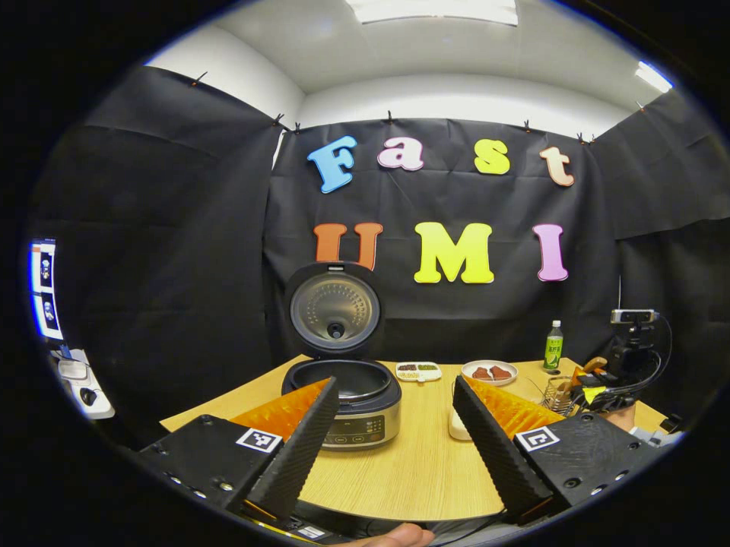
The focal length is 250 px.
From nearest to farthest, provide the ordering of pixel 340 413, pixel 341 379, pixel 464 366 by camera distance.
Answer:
pixel 340 413
pixel 341 379
pixel 464 366

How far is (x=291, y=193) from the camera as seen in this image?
1.131 m

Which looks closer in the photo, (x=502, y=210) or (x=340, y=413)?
(x=340, y=413)

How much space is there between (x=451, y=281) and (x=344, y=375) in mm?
674

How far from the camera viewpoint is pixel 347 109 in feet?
5.257

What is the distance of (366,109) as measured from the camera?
1570 mm

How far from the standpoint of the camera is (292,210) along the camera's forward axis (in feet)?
3.678

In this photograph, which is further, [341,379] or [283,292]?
[283,292]

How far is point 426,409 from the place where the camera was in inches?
19.96

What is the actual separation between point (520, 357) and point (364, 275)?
88.3 centimetres

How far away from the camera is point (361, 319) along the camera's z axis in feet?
1.782

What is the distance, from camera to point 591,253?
0.774 meters

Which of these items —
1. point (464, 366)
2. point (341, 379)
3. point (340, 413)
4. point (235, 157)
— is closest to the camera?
point (340, 413)

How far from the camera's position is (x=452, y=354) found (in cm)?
94.0

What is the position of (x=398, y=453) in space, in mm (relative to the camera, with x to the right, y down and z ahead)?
(42, 383, 330)

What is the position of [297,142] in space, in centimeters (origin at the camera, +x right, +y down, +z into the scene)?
(-42.0, -84.3, 116.7)

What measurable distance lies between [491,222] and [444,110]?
86.5cm

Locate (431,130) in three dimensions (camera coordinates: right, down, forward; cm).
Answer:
(31.1, -85.3, 102.2)

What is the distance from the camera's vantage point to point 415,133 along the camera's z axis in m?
1.045

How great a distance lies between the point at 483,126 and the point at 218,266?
1504 millimetres

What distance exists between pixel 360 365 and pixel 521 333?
0.782 meters

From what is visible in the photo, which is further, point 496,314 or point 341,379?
point 496,314

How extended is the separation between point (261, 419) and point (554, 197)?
132.5cm
